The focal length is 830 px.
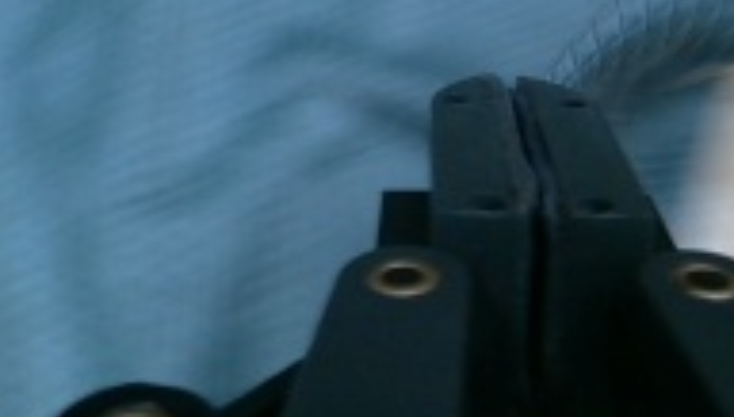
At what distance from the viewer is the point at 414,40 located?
0.138m

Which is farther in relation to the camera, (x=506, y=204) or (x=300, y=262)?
(x=300, y=262)

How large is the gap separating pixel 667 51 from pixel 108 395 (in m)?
0.090

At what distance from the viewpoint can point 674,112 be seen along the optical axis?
0.138m

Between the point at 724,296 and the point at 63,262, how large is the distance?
8.6 cm

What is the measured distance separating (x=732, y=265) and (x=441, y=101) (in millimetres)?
41

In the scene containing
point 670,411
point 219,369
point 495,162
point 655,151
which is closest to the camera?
point 670,411

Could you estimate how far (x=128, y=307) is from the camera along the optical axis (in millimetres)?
114

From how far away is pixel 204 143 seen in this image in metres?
0.130

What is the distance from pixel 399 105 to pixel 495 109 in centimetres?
3.5

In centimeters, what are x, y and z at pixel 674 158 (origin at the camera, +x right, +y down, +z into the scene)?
(5.1, -0.8, 13.3)

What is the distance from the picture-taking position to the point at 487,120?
3.75 inches

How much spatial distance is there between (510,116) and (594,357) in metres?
0.032

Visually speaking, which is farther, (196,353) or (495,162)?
(196,353)

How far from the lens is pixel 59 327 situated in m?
0.112

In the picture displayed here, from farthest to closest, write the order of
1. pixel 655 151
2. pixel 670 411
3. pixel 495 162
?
pixel 655 151 → pixel 495 162 → pixel 670 411

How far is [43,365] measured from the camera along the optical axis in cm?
10.8

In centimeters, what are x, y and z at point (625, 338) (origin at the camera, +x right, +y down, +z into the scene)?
(2.3, 1.2, 7.4)

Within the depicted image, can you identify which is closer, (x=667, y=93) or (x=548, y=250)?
(x=548, y=250)

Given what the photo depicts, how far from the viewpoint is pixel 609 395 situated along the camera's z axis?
0.078 meters

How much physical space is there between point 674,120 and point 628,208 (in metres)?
0.068

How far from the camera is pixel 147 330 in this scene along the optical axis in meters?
0.112

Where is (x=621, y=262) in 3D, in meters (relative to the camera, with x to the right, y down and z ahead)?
(0.024, 0.005, 0.077)
